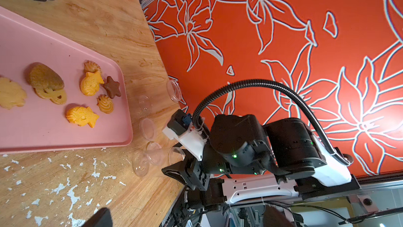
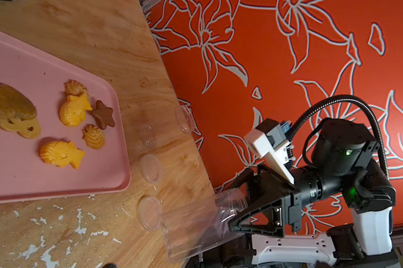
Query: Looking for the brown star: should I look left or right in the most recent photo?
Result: left
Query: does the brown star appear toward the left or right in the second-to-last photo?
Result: left
